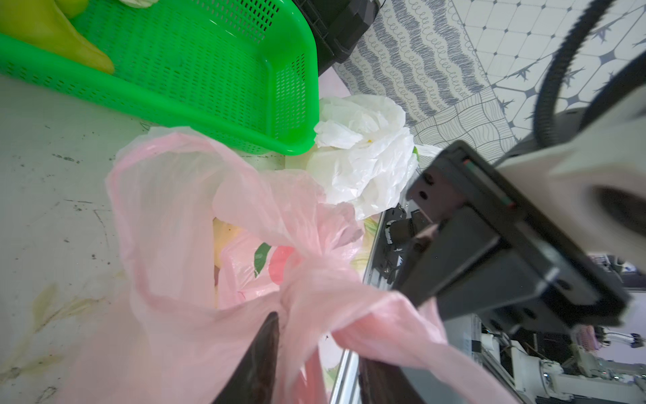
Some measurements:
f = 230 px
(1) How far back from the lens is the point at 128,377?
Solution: From the lens, the point at 128,377 is about 0.221 metres away.
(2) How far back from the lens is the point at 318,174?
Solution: From the lens, the point at 318,174 is about 0.328 metres away.
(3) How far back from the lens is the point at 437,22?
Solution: From the lens, the point at 437,22 is about 0.499 metres away.
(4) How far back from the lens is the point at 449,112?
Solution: From the lens, the point at 449,112 is about 0.615 metres away.
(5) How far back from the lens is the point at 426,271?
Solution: From the lens, the point at 426,271 is about 0.112 metres away.
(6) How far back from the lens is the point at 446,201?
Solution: From the lens, the point at 446,201 is about 0.125 metres away.
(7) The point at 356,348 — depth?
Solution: The distance from the camera to the point at 356,348 is 0.074 metres.
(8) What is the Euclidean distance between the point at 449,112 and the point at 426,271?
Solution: In the real scene, the point at 449,112 and the point at 426,271 are separated by 0.637 metres, point to point.
